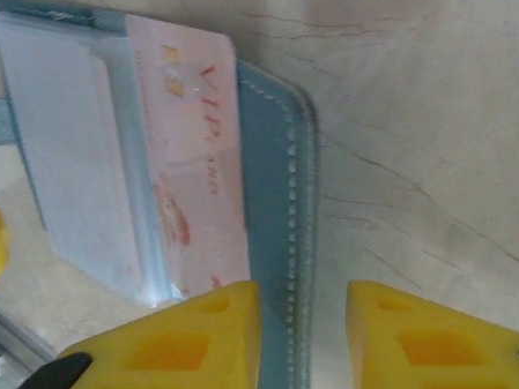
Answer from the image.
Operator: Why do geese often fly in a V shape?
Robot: Flying in a V helps them save energy by using the rising air from the bird in front.
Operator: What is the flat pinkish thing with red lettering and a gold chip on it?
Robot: A VIP card
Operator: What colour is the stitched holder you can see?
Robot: Grayish blue
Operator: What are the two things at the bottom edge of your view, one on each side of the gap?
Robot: Yellow gripper fingers
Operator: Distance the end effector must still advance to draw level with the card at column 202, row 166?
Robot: 0.034 m
